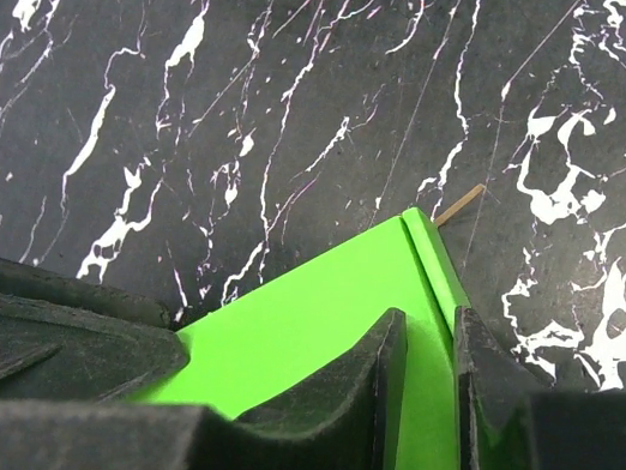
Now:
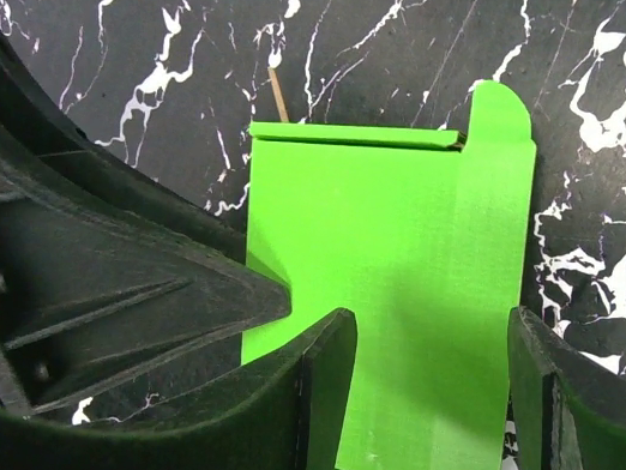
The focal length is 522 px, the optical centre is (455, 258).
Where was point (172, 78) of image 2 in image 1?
[130, 228]
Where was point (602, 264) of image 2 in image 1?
[580, 334]
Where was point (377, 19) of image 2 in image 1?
[326, 143]
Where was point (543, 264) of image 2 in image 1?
[520, 346]
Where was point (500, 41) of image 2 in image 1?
[442, 142]
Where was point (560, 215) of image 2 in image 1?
[528, 292]
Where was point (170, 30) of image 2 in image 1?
[131, 185]
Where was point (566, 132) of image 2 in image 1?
[518, 211]
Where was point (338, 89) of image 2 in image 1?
[293, 210]
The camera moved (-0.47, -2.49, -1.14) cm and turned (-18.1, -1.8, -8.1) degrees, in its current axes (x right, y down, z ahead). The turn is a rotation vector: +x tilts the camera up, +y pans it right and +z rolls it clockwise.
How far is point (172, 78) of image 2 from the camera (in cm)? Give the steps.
In image 1: (130, 228)
Lens distortion: small
Without the rotation = (130, 228) rotated by (18.1, 1.8, 8.1) degrees = (146, 7)
Disparity in y = 7 - 78 = -71 px
Pixels from centre = 7 - 258 = -251 px
Depth = (focal length * move down - pixels from centre * move ahead) / disparity = (522 * (-2.49) - (-251) * (-1.14)) / (-71) = (-1299.78 - 286.14) / (-71) = -1585.92 / (-71) = 22.3 cm
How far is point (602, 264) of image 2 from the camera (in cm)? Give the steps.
In image 1: (580, 334)
Lens distortion: small
Without the rotation = (580, 334) rotated by (18.1, 1.8, 8.1) degrees = (597, 187)
Disparity in y = 187 - 264 = -77 px
Pixels from centre = 187 - 258 = -71 px
Depth = (focal length * move down - pixels from centre * move ahead) / disparity = (522 * (-2.49) - (-71) * (-1.14)) / (-77) = (-1299.78 - 80.94) / (-77) = -1380.72 / (-77) = 17.9 cm
